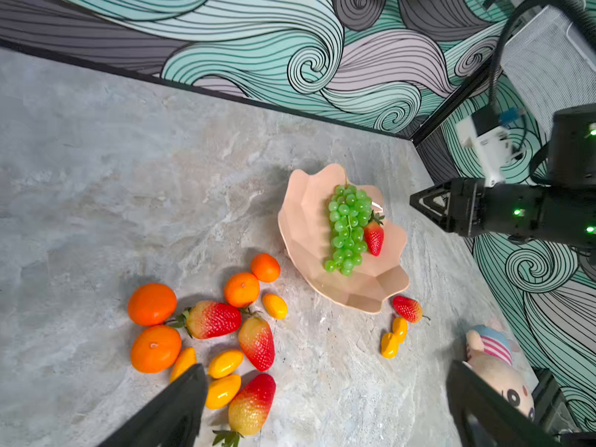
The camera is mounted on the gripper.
Question: Planning a pinch grasp: is the red strawberry @ [254, 334] narrower than the 2 inches finger gap? Return a boolean.
Answer: true

Question: The pink fruit bowl @ [379, 278] and the red strawberry @ [254, 334]: distance?
Answer: 9 inches

Question: Which sits in front relative to the camera, the pink fruit bowl @ [379, 278] or the red strawberry @ [254, 334]?
Answer: the red strawberry

